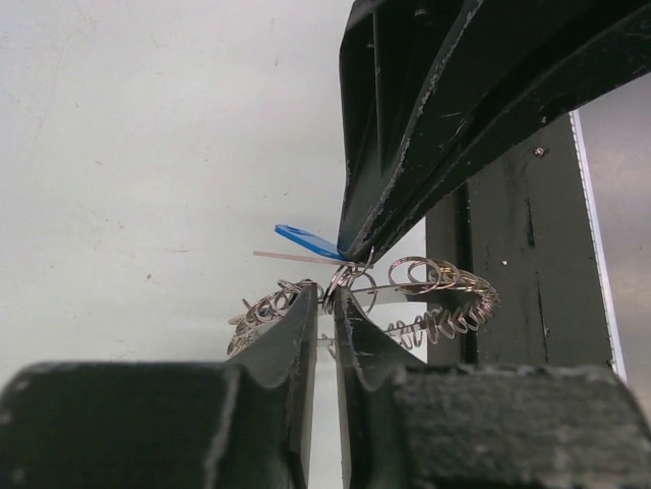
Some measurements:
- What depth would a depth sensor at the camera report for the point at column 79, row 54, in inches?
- Approx. 17.2 in.
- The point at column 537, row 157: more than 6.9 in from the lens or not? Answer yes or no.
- Yes.
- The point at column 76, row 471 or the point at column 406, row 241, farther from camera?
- The point at column 406, row 241.
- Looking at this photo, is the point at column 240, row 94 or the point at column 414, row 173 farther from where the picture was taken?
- The point at column 240, row 94.
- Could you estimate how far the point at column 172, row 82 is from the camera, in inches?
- Approx. 16.9 in.
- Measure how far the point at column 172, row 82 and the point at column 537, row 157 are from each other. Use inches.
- Approx. 15.6 in.
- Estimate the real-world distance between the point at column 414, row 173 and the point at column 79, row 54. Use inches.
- Approx. 19.0 in.
